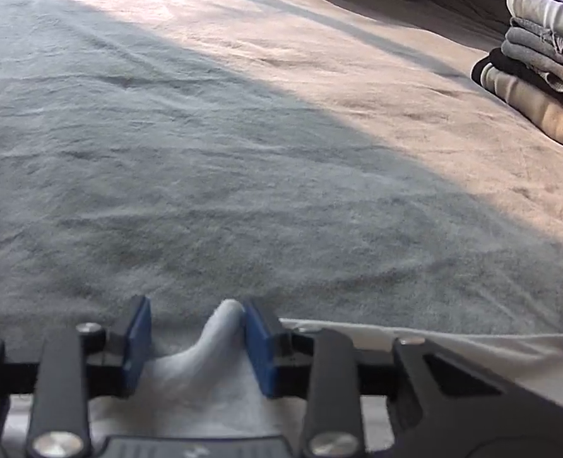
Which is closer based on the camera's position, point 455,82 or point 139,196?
point 139,196

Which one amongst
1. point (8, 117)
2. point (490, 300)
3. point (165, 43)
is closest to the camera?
point (490, 300)

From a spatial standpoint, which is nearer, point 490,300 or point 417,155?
point 490,300

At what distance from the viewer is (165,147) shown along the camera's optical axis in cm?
26.6

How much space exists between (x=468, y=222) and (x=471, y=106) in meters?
0.253

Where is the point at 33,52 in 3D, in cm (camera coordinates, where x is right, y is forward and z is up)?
(-21.6, 35.6, 15.7)

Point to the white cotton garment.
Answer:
(485, 357)

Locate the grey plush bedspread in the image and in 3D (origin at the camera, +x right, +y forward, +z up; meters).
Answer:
(75, 129), at (-0.123, 0.261, 0.059)

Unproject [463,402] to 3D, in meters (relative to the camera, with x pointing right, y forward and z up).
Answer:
(0.033, 0.074, -0.030)

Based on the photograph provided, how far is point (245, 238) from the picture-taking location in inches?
8.51

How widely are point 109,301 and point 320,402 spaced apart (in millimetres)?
114

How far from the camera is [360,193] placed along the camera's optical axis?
271 mm

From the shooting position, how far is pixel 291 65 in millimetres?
445

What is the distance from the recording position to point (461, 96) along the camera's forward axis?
486 millimetres

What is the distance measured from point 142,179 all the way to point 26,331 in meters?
0.112

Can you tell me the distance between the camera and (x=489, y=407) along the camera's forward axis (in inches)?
2.79

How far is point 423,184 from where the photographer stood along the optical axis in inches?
11.62

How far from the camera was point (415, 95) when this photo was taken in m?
0.448

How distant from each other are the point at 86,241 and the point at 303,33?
0.455m
